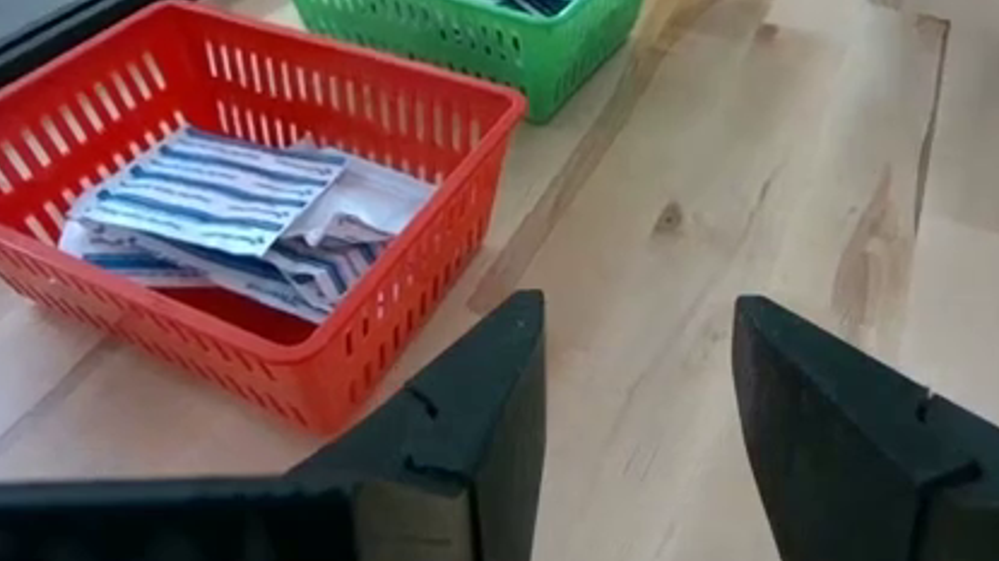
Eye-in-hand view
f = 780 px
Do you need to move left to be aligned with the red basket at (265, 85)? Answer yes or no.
Yes.
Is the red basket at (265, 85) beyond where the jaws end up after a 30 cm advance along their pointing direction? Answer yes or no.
No.
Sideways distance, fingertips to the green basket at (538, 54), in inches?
Looks like 1.0 in to the left.
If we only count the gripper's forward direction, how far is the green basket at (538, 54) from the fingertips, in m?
0.206 m from the fingertips.
